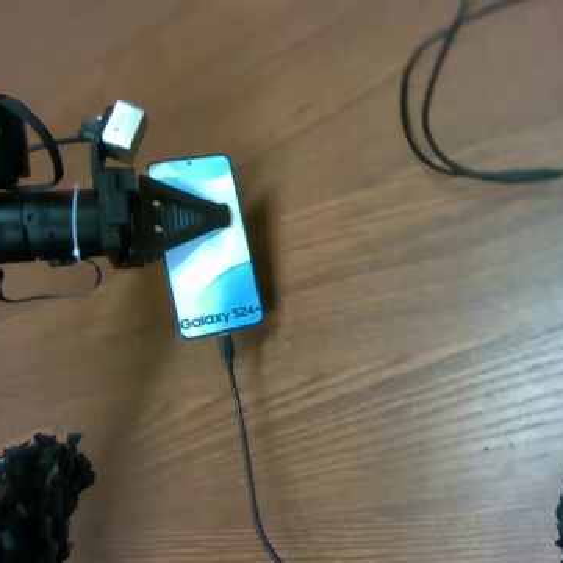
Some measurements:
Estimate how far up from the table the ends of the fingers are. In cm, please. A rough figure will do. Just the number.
30
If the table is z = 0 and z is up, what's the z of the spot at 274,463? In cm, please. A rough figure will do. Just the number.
0
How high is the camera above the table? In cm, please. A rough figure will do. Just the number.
39
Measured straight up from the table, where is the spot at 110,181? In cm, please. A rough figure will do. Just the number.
17
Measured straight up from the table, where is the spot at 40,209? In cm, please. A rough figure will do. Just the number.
19
